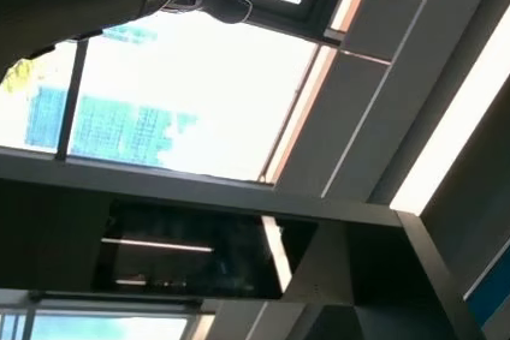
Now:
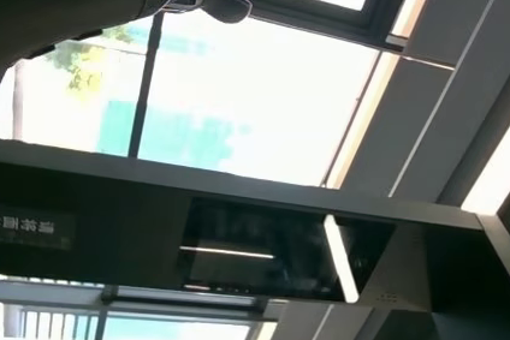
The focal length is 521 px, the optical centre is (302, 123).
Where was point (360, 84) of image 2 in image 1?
[299, 77]
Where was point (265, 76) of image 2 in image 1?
[203, 67]
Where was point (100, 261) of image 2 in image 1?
[17, 269]
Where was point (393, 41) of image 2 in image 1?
[332, 35]
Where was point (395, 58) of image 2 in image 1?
[333, 52]
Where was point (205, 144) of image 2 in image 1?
[140, 136]
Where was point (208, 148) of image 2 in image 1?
[144, 140]
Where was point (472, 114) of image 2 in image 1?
[406, 108]
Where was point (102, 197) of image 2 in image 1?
[20, 202]
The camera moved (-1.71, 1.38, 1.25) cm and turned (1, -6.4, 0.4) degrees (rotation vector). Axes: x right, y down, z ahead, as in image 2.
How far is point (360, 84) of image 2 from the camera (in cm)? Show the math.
Same point in image 1: (299, 77)
Lens distortion: small
With the camera's turn undone = (299, 77) rotated by (-1, 6.4, -0.4) degrees = (357, 86)
Shift in x = 357 - 360 = -3 px, too small to triangulate
Estimated depth ~ 331.4 cm
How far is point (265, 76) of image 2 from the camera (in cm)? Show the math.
Same point in image 1: (203, 67)
Lens distortion: small
With the camera's turn undone = (203, 67) rotated by (-1, 6.4, -0.4) degrees = (262, 77)
Shift in x = 262 - 265 = -3 px, too small to triangulate
Estimated depth ~ 319.8 cm
